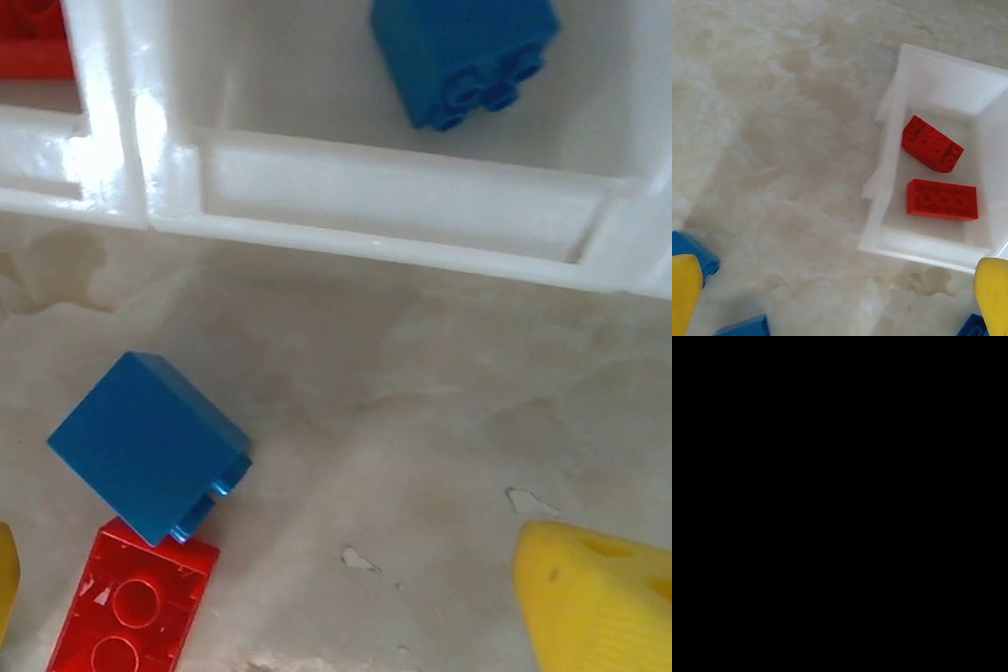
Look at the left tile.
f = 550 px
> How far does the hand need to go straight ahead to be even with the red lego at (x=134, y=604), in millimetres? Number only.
32
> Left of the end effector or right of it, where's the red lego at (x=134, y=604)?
left
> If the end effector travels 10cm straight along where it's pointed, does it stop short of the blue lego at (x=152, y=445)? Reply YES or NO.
NO.
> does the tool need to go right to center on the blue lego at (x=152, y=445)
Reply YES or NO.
NO.
